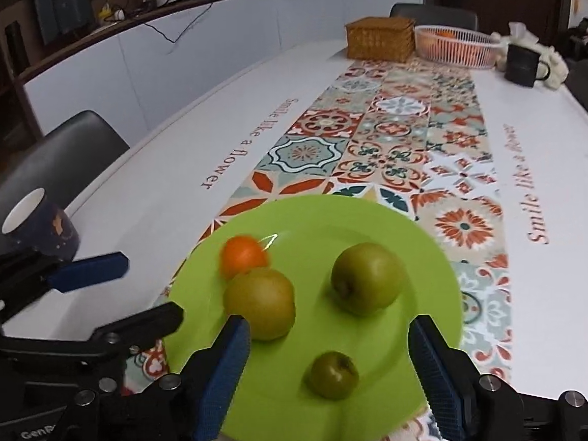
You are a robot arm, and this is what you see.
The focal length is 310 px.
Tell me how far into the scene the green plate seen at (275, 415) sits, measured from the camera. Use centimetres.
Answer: I'd estimate 16.5 centimetres.
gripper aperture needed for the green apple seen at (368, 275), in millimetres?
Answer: Best guess: 49 millimetres.
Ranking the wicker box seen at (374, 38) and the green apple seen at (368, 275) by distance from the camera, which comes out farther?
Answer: The wicker box, I'd say.
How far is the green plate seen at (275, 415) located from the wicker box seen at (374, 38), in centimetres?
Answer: 80.5 centimetres or so.
